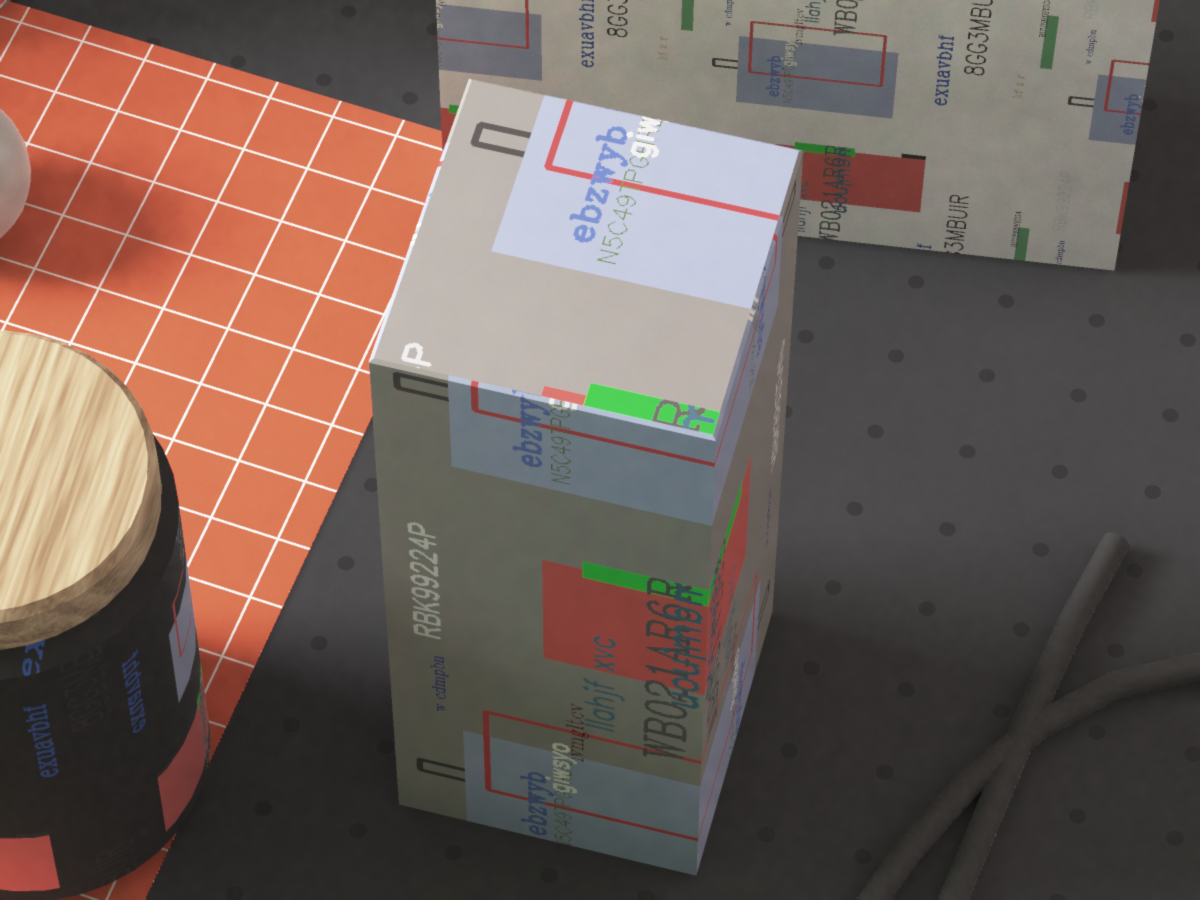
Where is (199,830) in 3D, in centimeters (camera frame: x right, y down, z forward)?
(-9.5, 9.0, 111.6)

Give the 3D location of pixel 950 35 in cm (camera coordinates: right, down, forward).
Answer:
(8.4, -9.9, 113.0)

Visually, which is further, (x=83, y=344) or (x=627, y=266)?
(x=83, y=344)

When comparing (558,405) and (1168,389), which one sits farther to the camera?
(1168,389)

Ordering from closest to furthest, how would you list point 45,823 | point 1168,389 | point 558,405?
1. point 558,405
2. point 45,823
3. point 1168,389

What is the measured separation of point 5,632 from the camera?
1.001 meters

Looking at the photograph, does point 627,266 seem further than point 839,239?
No

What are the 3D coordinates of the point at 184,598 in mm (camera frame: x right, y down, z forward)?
(-93, 33, 1052)

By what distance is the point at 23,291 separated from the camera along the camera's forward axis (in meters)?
1.198

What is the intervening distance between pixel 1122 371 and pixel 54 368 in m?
0.296

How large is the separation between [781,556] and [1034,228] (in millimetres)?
110

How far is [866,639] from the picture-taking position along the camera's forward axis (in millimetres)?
1145

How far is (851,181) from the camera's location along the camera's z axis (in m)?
1.185

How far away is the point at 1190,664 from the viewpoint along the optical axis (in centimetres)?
113.3

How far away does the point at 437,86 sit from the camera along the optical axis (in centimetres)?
123.4

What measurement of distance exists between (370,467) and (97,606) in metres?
0.171

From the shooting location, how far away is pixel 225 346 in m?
1.190

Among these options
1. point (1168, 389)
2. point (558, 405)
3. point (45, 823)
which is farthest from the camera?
point (1168, 389)

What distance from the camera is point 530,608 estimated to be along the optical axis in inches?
40.34

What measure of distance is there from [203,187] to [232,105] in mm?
27

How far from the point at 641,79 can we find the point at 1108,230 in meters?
0.126

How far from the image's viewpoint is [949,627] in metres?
1.146
